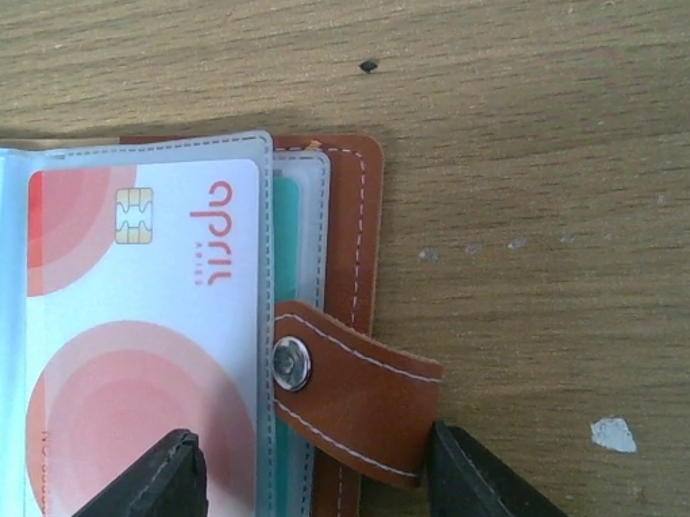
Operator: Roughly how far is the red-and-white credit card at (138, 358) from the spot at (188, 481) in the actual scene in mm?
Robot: 29 millimeters
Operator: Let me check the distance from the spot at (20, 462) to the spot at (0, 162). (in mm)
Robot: 68 millimeters
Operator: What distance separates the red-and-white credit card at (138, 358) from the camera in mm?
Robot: 102 millimeters
